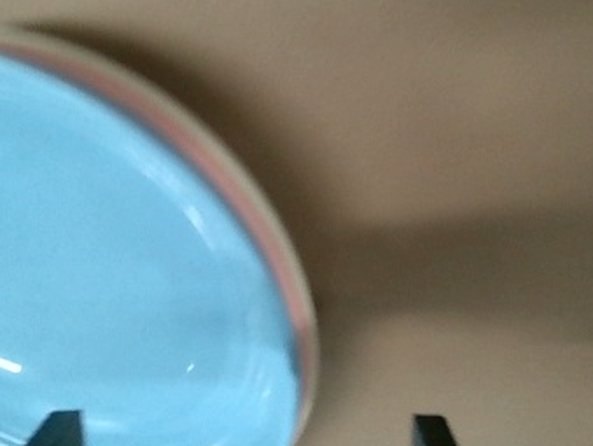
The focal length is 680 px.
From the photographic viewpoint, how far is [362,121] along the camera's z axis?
0.200m

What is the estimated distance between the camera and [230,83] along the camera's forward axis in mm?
205

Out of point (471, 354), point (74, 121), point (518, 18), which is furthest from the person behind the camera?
point (471, 354)

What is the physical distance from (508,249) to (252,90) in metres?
0.092

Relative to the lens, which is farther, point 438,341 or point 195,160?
point 438,341

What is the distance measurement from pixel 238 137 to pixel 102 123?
0.137ft

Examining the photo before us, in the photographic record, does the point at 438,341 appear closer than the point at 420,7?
No

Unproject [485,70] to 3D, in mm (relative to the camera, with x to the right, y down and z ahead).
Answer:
(52, -42, 184)

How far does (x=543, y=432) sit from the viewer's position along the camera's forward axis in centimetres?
23.6

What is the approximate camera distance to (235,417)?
24.4cm

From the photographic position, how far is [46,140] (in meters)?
0.215

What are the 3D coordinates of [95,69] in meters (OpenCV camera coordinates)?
(-0.059, -0.045, 0.196)

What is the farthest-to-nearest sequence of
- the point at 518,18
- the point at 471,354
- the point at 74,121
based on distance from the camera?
the point at 471,354 > the point at 74,121 > the point at 518,18

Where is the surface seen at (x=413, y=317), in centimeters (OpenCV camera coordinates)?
(3.9, 3.1, 22.8)

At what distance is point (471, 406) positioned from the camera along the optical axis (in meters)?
0.239

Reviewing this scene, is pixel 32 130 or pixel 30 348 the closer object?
pixel 32 130

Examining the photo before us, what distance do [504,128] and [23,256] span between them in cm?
16.8

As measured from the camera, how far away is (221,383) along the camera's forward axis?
0.242 m

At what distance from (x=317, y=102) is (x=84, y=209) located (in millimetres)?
86

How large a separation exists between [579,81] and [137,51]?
0.426 ft

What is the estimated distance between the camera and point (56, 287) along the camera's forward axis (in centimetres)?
24.4

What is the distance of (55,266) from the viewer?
239 mm

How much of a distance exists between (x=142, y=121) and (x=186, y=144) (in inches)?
0.56
